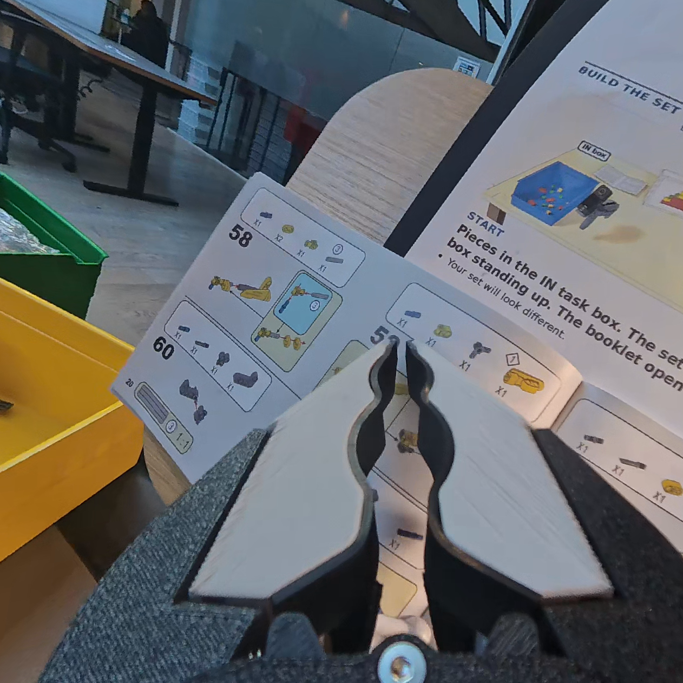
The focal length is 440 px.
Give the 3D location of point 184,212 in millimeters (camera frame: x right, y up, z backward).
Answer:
(-1073, 892, -3456)

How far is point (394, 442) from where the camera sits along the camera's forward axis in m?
0.151

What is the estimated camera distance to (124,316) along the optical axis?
200.2cm

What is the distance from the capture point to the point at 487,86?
197mm

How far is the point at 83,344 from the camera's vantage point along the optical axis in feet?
1.279

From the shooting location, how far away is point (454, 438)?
0.089m

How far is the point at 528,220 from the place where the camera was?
170 millimetres

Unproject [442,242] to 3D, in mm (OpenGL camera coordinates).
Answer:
(43, 40, -180)

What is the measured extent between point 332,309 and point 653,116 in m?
0.149

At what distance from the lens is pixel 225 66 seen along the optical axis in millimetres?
5435

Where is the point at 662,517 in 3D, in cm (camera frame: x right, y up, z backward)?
(10.8, -5.9, -12.6)

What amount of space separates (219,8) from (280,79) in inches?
45.18

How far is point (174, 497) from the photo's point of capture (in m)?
0.207

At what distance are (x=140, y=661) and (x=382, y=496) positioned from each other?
10.1 centimetres

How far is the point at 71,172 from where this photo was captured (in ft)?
10.554

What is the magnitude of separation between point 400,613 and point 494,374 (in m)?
0.091
